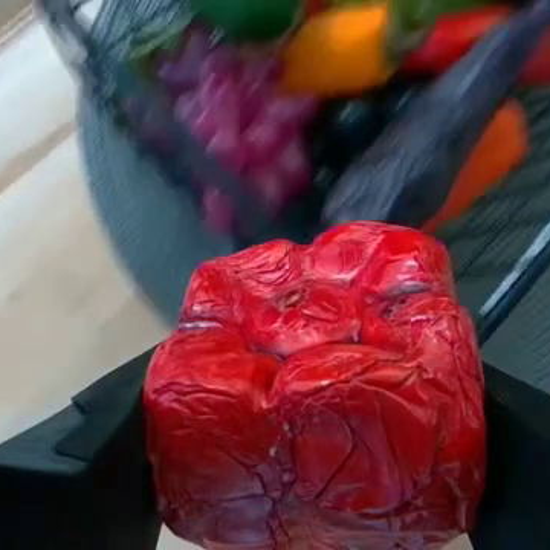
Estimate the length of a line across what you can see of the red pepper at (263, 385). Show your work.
Physical span ≈ 5.2 cm
Edge pixels: (145, 385), (482, 385)
Apparent span = 482 - 145 = 337 px
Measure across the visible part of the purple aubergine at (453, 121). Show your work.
Physical span ≈ 3.3 cm
Edge pixels: (421, 91), (476, 143)
Apparent span = √((476 - 421)² + (143 - 91)²) = 76 px
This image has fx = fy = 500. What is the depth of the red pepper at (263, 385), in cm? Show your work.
Depth = focal length · physical span / apparent span = 500 · 5.2 / 337 = 7.7 cm
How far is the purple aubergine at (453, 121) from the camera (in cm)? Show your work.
Depth = focal length · physical span / apparent span = 500 · 3.3 / 76 = 21.7 cm
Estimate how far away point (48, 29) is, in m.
0.28
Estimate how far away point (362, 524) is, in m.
0.07
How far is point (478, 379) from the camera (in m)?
0.08
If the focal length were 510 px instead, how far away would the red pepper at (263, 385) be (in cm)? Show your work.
Depth = focal length · physical span / apparent span = 510 · 5.2 / 337 = 7.9 cm
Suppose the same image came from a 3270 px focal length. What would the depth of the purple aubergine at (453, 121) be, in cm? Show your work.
Depth = focal length · physical span / apparent span = 3270 · 3.3 / 76 = 142.0 cm
